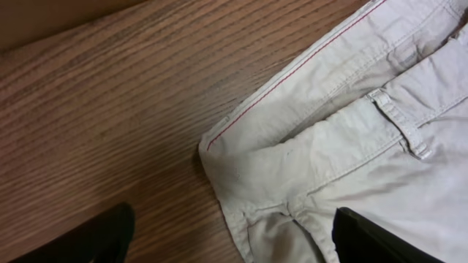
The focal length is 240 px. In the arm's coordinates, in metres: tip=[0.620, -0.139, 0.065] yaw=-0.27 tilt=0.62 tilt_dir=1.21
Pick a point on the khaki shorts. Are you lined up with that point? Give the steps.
Khaki shorts: at (345, 137)
Where the gripper would land, going straight down: (227, 197)
Gap right in the image: about 0.083 m
Gap up in the image: about 0.042 m
Image right, in the arm's axes = (cos(yaw), sin(yaw)) = (cos(-0.27), sin(-0.27)) = (0.964, -0.267)
Image up, in the arm's axes = (-sin(yaw), cos(yaw)) = (0.267, 0.964)
Move = gap right * image right + gap up * image up = 0.083 * (0.964, -0.267) + 0.042 * (0.267, 0.964) = (0.091, 0.018) m
Target = tip + move = (0.620, -0.139) + (0.091, 0.018) = (0.711, -0.121) m
Distance to move = sqrt(0.091^2 + 0.018^2) = 0.093 m
Lined up (within 0.02 m)? 0.093 >= 0.02, so no
